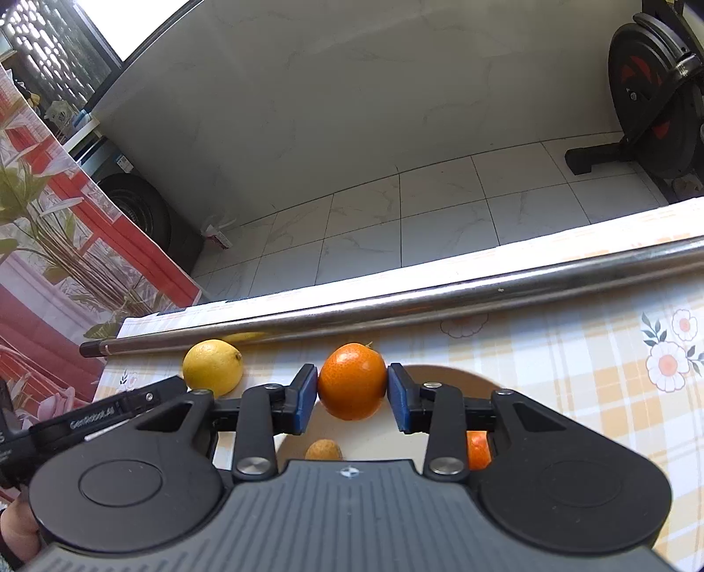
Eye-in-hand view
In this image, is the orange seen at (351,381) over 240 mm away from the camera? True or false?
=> false
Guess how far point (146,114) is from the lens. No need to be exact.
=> 1059 mm
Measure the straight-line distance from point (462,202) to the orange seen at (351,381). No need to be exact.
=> 1015 mm
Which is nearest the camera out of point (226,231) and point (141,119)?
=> point (141,119)
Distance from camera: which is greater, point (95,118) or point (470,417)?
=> point (95,118)
